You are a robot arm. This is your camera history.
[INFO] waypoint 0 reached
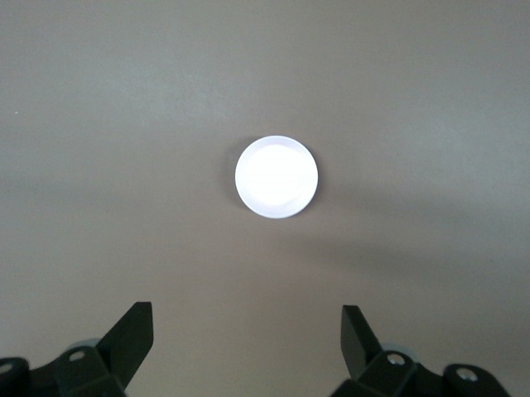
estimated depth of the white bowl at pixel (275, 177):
50.5 centimetres
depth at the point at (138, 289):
54.7 centimetres
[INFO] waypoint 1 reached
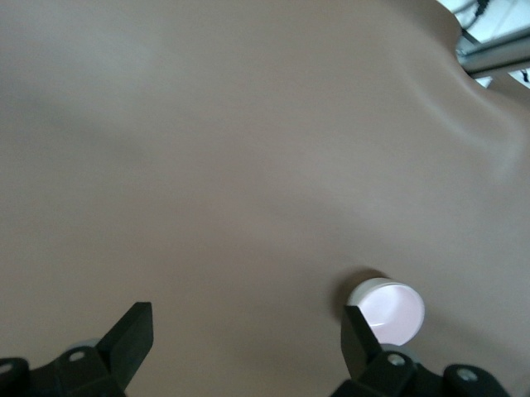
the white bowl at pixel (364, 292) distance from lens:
52.4 centimetres
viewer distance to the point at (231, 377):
55.4 centimetres
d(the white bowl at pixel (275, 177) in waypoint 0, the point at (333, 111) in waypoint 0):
13.4 centimetres
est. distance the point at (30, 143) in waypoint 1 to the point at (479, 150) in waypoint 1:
69.1 centimetres
